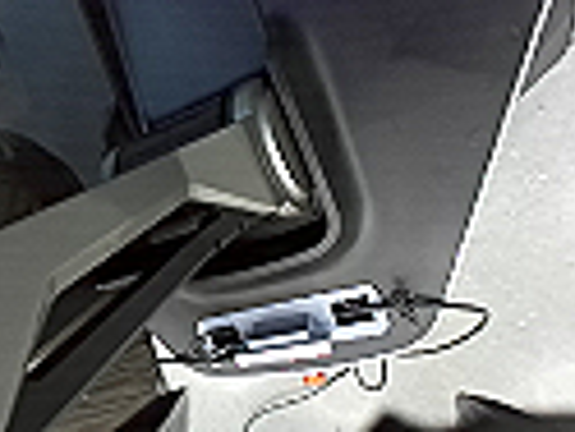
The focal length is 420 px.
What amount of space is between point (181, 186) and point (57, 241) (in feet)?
0.31

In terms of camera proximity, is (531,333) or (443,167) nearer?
(443,167)

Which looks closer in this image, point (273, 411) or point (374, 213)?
point (374, 213)

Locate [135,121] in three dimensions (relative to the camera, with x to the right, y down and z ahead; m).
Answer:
(-0.183, -0.114, 0.492)

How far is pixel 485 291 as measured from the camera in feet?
2.44

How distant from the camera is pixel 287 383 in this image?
940 mm

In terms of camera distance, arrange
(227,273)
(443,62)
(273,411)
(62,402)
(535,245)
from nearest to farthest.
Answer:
(62,402) → (443,62) → (227,273) → (535,245) → (273,411)

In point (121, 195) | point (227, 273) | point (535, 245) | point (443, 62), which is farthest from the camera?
point (535, 245)

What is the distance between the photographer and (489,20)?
0.34 metres

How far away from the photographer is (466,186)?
1.212ft

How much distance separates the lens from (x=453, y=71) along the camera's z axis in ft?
1.16

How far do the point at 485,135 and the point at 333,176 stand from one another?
0.431 ft

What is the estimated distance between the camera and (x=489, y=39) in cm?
34.2

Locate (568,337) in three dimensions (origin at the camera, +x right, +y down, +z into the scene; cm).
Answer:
(47.9, 21.0, 73.1)

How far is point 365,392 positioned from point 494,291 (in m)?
0.35

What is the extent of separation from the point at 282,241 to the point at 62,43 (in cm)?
35.4

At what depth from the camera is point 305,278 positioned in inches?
17.03

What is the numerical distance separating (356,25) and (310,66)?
5.2 cm

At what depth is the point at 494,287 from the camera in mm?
738

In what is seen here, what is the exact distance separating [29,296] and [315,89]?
11.37 inches

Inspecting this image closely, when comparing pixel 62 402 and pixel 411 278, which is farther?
pixel 411 278

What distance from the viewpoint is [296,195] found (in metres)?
0.37

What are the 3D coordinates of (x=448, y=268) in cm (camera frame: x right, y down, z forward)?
(15.0, 5.0, 39.5)
